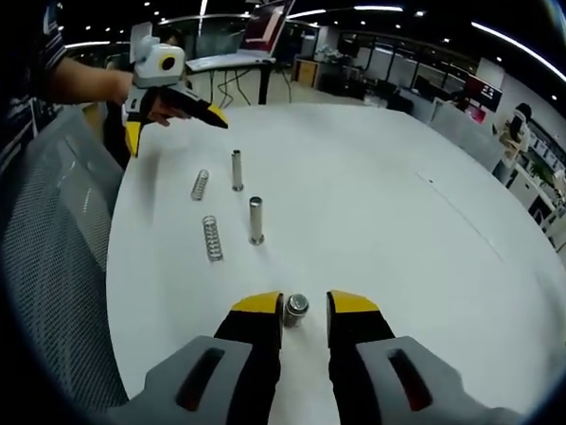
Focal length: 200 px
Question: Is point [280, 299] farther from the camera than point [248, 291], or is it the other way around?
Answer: point [248, 291]

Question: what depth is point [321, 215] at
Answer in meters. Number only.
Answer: 0.254

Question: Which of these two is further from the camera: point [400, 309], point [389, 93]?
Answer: point [389, 93]

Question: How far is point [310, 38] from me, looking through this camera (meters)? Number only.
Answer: 3.790

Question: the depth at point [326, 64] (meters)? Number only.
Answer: 3.683

